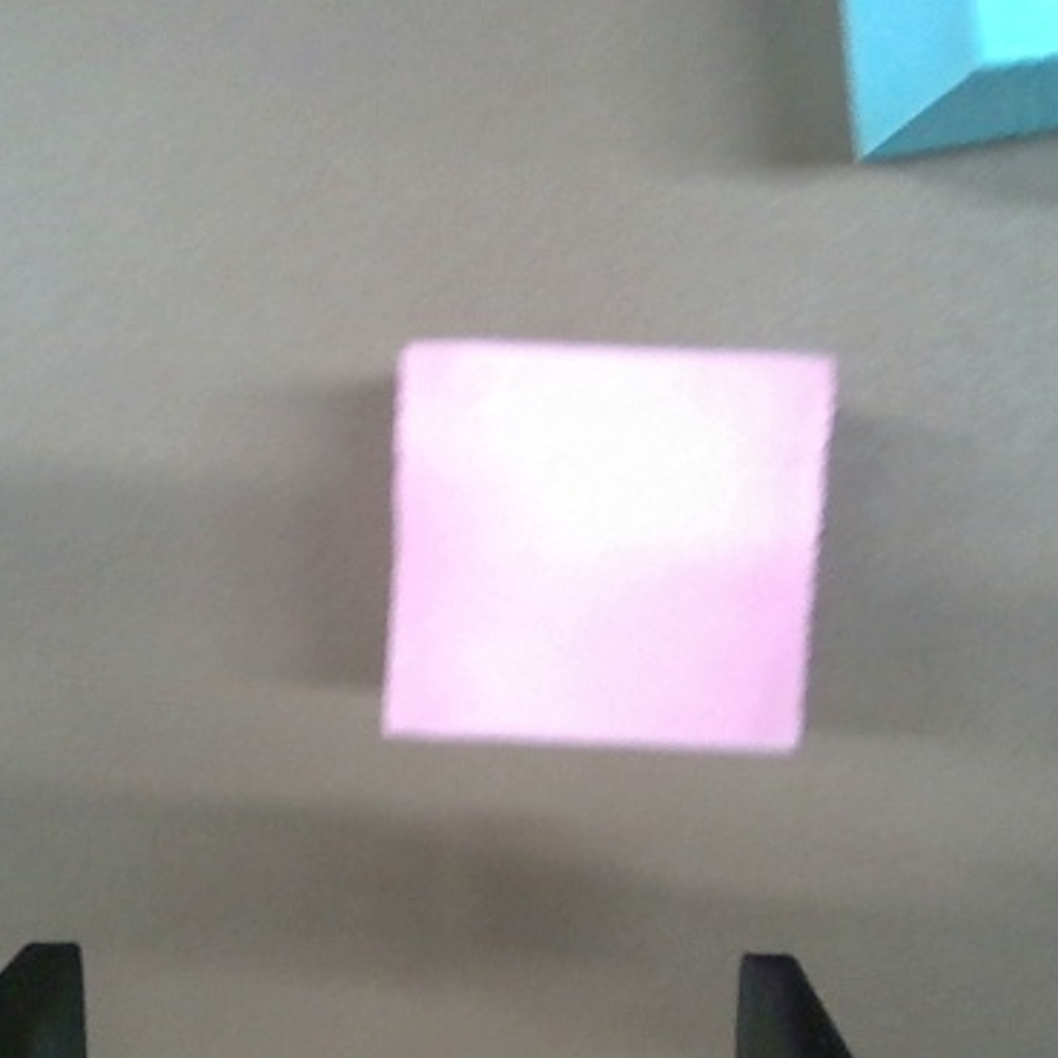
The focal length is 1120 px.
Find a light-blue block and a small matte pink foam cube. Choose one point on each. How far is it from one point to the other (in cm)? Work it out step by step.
Light-blue block: at (1004, 10), depth ≈ 15.3 cm
Small matte pink foam cube: at (609, 506), depth ≈ 15.9 cm
Offset across the image ≈ 8.8 cm
Depth offset = 15.9 − 15.3 = 0.6 cm
Distance = √(offset across the image² + depth offset²) = √(8.8² + 0.6²) = 8.8 cm
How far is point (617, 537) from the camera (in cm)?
16.0
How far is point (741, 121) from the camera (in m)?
0.21
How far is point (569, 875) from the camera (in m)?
0.23
